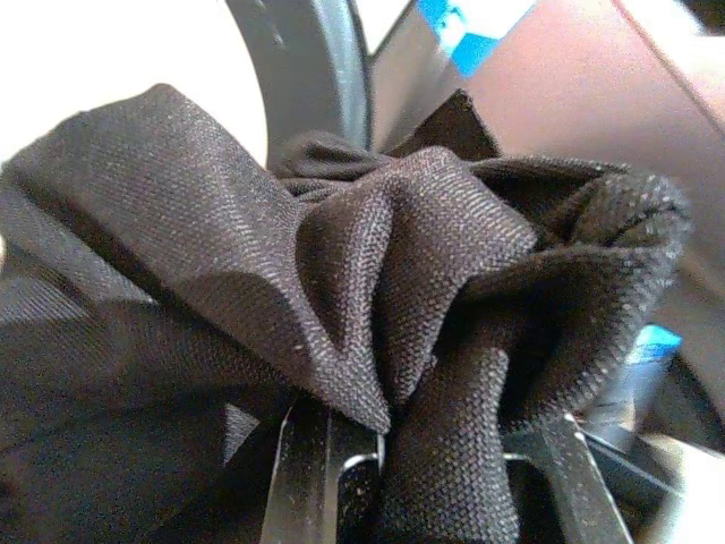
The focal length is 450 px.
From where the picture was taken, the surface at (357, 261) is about 2.9 inches away.
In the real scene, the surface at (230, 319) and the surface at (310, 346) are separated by 0.6 inches, point to point.
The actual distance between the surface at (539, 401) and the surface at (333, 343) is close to 1.4 inches.
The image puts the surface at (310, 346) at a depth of 2.8 inches.
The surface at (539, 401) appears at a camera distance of 2.8 inches.
